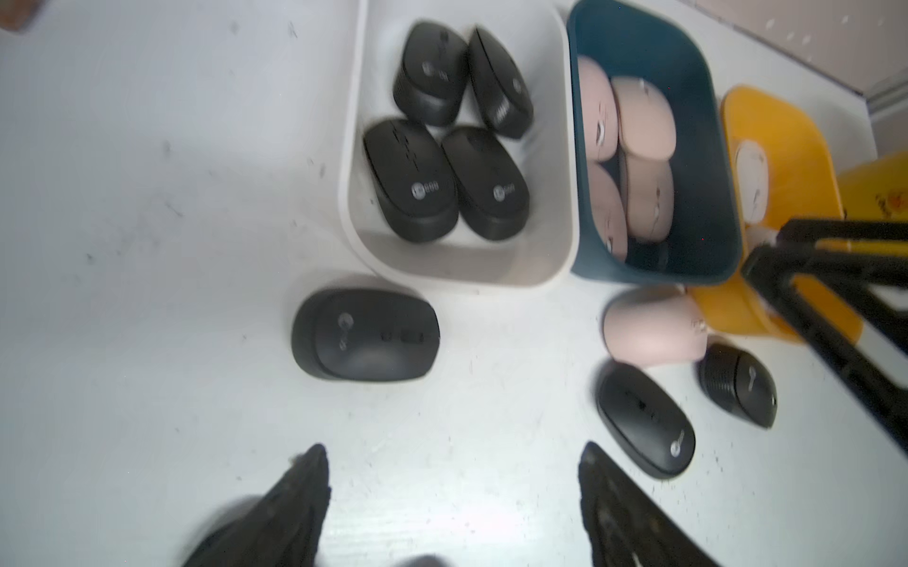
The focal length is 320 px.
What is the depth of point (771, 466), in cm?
32.6
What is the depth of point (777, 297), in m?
0.131
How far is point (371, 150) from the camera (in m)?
0.235
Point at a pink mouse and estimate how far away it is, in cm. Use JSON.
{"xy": [597, 97], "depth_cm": 29.6}
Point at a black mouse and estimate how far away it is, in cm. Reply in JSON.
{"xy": [367, 335], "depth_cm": 20.3}
